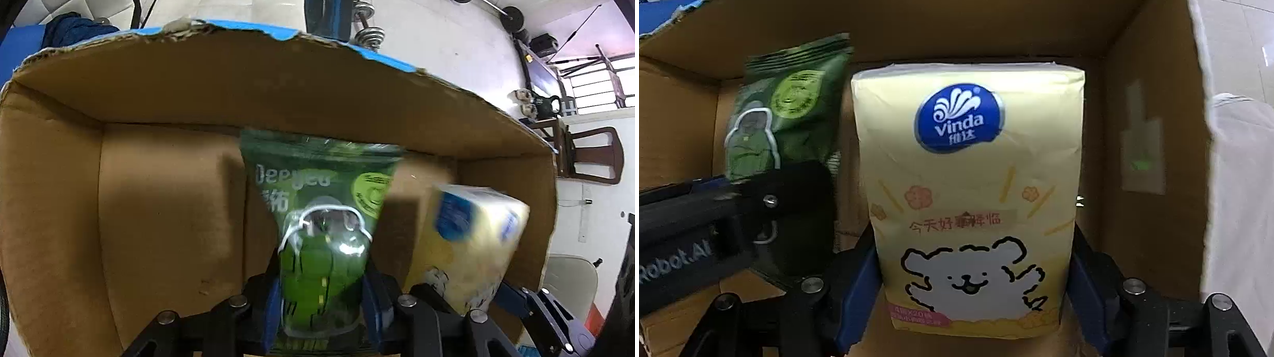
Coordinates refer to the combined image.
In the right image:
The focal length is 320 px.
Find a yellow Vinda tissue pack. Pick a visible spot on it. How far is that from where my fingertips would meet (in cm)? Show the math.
Where the fingertips would meet: at (978, 225), depth: about 12.9 cm
Yellow Vinda tissue pack: at (969, 182), depth: about 8.0 cm
Ahead = object depth - fingertip depth = 8.0 - 12.9 = -4.9 cm
Right of the fingertips: about -0.3 cm
Down from the fingertips: about -2.5 cm
Total distance = sqrt(ahead^2 + right^2 + down^2) = sqrt((-4.9)^2 + (-0.3)^2 + (-2.5)^2) = 5.5 cm
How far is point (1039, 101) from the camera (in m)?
0.074
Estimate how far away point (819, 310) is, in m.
0.061
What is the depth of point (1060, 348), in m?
0.154
